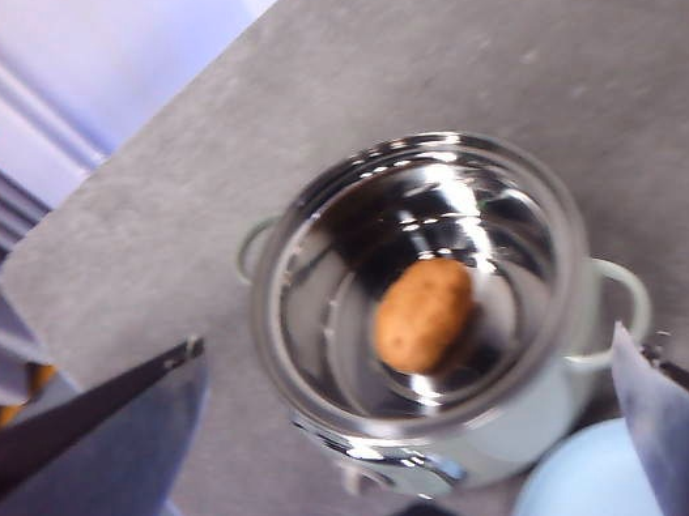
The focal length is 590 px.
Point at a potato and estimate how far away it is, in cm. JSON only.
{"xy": [424, 312], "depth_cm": 41.8}
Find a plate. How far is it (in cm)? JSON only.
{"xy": [581, 508], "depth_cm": 41.2}
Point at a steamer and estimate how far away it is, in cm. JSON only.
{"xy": [267, 307], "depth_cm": 42.0}
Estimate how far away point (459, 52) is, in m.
0.70
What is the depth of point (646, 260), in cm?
49.7
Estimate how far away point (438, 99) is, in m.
0.67
